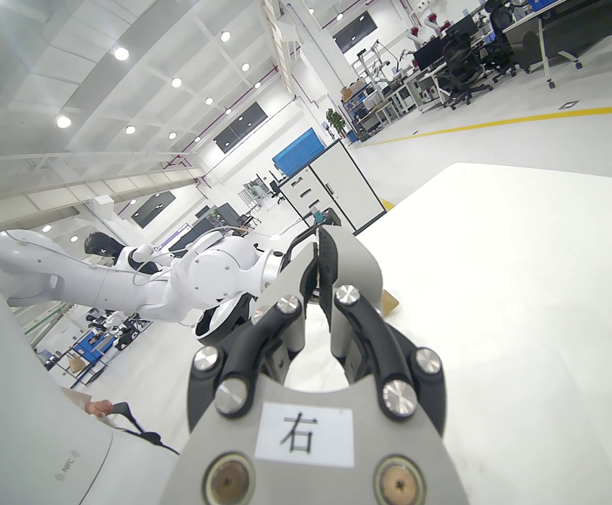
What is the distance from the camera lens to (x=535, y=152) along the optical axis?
1536 mm

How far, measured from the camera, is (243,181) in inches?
238.65

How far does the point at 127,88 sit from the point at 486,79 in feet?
19.517

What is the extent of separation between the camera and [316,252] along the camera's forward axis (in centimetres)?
11.5

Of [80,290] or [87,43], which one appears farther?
[87,43]

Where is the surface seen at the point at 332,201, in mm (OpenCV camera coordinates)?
(218, -358, 2149)

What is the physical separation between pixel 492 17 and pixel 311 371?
4820 mm

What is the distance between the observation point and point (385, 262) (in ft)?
1.607

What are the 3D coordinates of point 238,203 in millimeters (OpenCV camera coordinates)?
(-1865, -975, 6018)

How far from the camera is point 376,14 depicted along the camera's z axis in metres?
5.497

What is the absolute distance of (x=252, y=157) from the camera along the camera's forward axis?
6023 mm

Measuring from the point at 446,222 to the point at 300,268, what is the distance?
17.71 inches

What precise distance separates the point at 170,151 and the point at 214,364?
719.1 cm

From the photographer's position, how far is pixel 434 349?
27.9 centimetres

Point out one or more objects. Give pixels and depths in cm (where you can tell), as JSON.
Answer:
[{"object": "thin metal key", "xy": [316, 238]}, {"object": "small tan block", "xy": [390, 300], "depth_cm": 37.4}]

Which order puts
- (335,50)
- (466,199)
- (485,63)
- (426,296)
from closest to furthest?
(426,296)
(466,199)
(485,63)
(335,50)

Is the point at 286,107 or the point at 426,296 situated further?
the point at 286,107

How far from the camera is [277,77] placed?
19.565 ft
